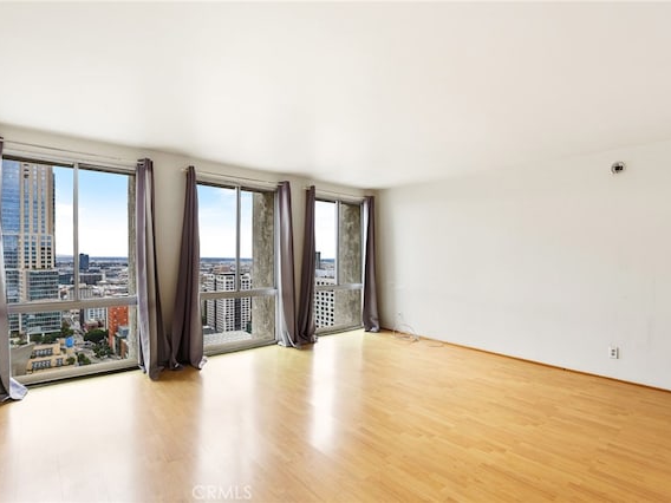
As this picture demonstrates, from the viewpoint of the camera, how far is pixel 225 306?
5.03 meters

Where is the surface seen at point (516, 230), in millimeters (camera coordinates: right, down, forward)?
(2450, -279, 4895)

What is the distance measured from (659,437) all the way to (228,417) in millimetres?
3386

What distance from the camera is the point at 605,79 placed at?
242cm

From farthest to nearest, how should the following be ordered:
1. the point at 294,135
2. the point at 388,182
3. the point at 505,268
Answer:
the point at 388,182 > the point at 505,268 > the point at 294,135

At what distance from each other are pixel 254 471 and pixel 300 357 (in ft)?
8.45

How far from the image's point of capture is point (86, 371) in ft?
12.9

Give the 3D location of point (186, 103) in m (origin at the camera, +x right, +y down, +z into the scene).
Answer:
(-1.18, -1.17, 2.86)

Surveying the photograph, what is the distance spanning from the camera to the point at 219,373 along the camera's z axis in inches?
163

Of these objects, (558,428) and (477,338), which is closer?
(558,428)

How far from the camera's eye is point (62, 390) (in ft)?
11.6

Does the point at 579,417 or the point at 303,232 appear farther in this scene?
the point at 303,232

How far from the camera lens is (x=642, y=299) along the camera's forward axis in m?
3.91

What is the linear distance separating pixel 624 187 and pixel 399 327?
149 inches

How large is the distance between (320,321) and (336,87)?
173 inches

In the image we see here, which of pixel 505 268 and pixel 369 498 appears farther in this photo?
pixel 505 268

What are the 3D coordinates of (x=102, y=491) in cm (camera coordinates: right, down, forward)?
(-133, 137, 206)

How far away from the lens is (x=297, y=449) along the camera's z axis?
253 cm

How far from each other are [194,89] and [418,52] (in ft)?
5.21

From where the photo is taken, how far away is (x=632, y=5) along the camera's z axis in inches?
66.9

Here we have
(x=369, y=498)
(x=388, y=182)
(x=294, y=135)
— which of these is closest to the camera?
(x=369, y=498)

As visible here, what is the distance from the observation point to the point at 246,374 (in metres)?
4.09

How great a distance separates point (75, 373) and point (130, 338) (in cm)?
61
